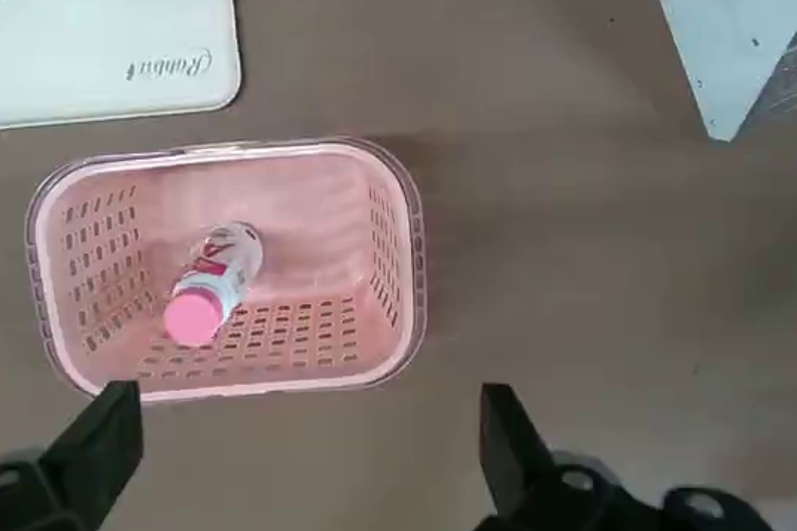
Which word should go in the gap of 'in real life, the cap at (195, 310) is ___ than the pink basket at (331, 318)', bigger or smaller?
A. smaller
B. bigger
A. smaller
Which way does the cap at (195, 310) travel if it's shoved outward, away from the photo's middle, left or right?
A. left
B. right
A. left
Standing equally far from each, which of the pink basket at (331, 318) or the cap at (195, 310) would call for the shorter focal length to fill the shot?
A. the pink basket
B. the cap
A. the pink basket
